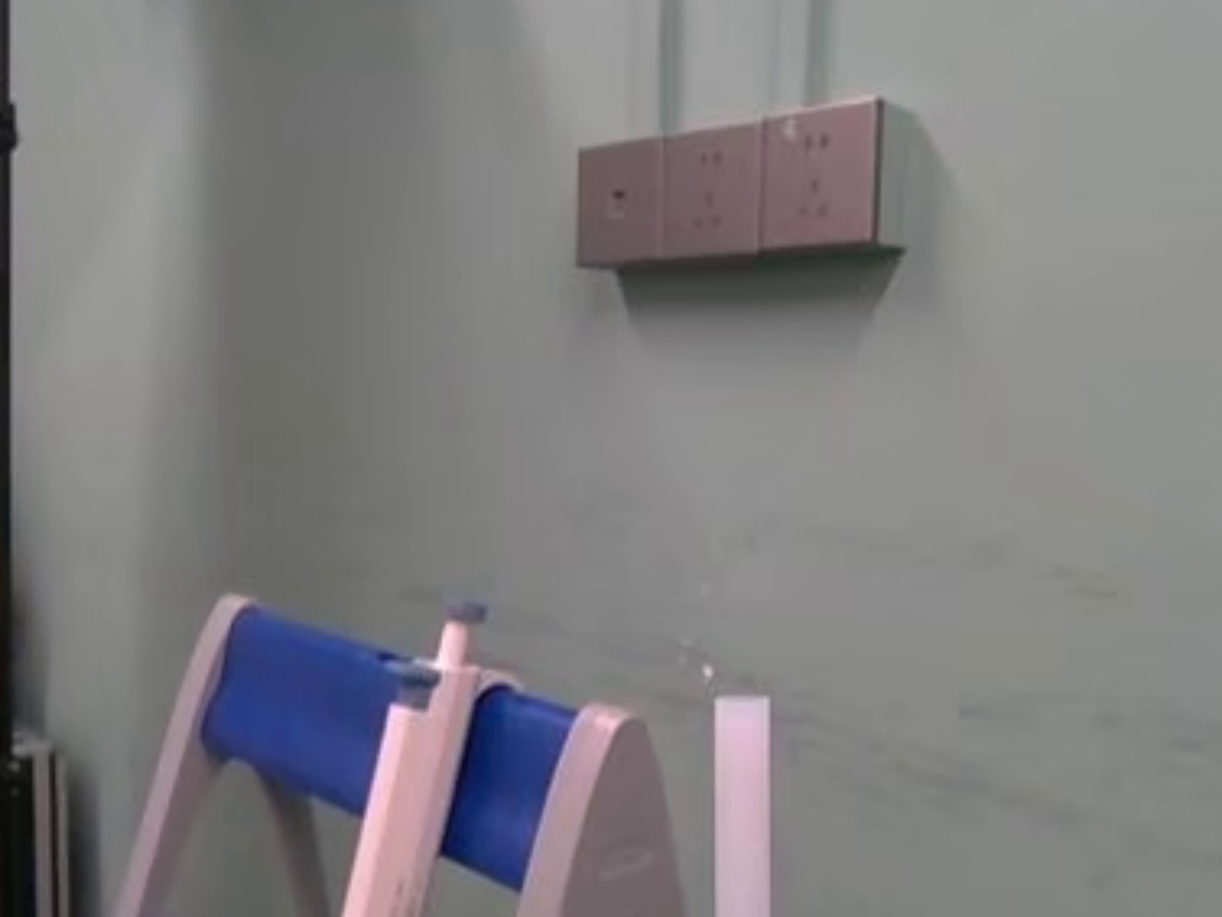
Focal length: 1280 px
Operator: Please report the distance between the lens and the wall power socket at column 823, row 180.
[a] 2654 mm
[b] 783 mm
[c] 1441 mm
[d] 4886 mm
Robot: b
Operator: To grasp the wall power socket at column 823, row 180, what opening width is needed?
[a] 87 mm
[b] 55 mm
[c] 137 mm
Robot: a
